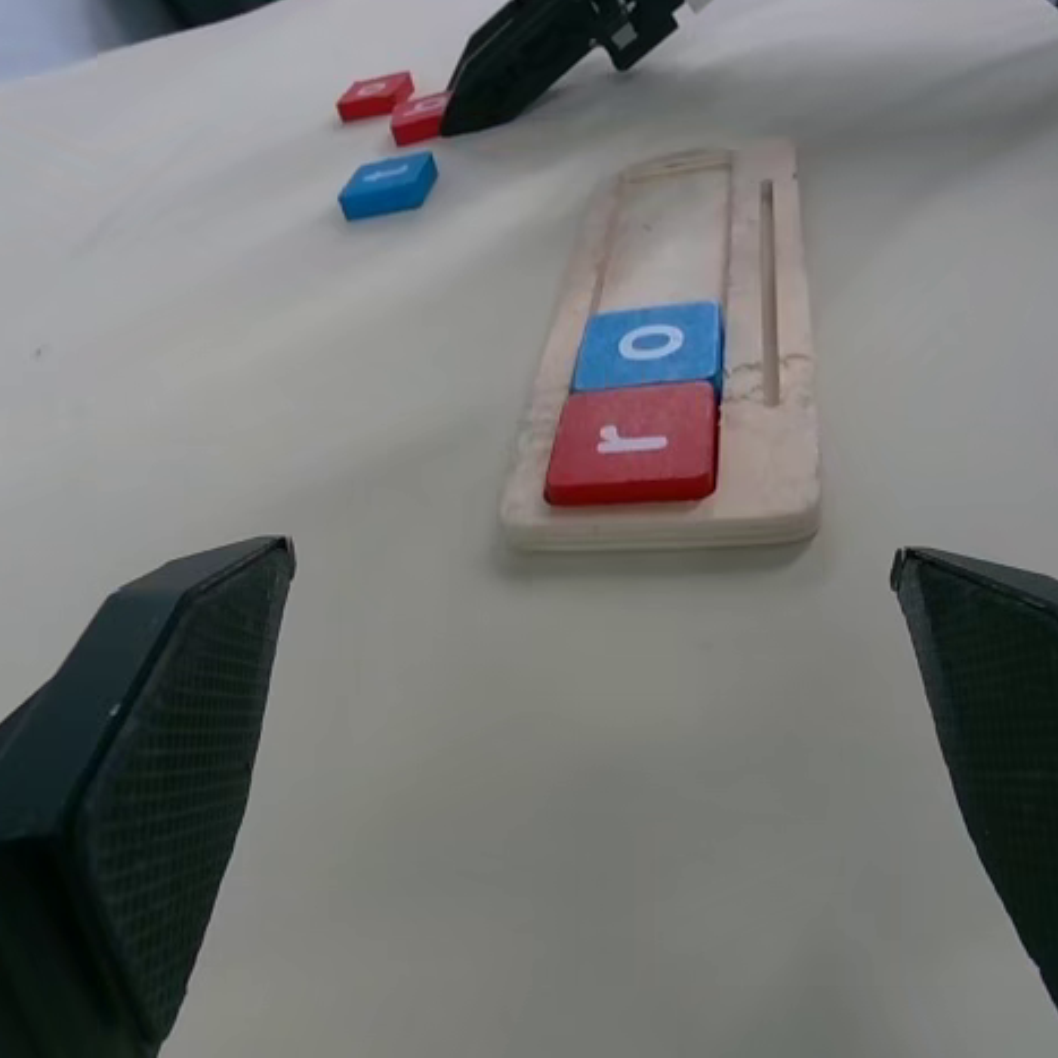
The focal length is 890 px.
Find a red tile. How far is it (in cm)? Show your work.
Location: (640, 445)
Edge pixels: (554, 447), (717, 440)
Size in the image = √((717 − 554)² + (447 − 440)²) = 163 px
Real size ≈ 3.5 cm
Distance from the camera = focal length × real size ÷ size in the image = 890 × 3.5 ÷ 163 = 19.1 cm
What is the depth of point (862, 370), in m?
0.212
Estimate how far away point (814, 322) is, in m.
0.230
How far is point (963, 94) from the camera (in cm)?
30.3
